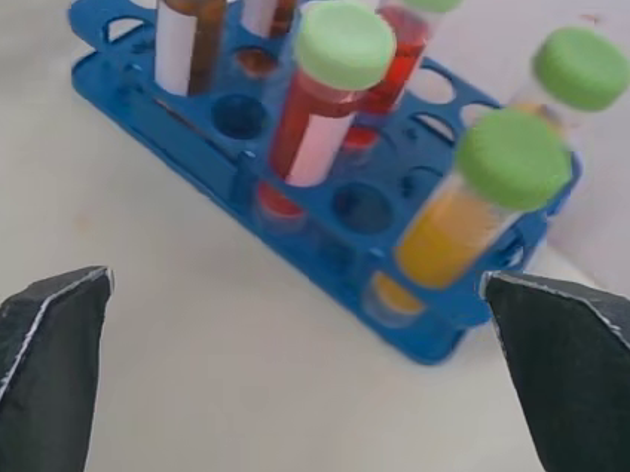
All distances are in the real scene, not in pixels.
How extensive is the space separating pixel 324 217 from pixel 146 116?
0.349 ft

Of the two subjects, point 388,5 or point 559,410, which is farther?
point 388,5

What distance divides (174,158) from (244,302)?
0.270 ft

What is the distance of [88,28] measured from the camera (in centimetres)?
26.4

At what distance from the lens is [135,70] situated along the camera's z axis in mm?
263

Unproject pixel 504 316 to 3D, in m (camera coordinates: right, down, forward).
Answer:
(0.031, 0.013, 0.099)

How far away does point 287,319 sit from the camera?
27.3cm

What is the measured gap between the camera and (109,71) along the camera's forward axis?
0.973ft

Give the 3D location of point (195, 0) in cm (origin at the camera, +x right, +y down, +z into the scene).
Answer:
(-4.7, -9.2, 22.2)

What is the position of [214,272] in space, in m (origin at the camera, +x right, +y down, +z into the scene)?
(-0.048, 0.017, 0.274)

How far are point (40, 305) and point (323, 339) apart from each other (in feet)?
0.69

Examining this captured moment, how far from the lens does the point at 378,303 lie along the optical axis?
275mm

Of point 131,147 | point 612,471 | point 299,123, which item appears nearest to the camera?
point 612,471

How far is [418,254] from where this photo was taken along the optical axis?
0.24 metres

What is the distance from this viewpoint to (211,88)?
0.882ft

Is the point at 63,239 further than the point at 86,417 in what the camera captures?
Yes

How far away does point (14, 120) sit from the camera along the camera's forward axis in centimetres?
27.8

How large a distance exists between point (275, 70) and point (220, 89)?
0.104 ft

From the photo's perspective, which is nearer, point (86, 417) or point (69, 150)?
point (86, 417)

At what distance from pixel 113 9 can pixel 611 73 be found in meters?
0.22

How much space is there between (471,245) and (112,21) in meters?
0.20

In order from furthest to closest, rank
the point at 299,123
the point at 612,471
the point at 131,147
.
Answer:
the point at 131,147, the point at 299,123, the point at 612,471

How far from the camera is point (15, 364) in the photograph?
6.2 cm
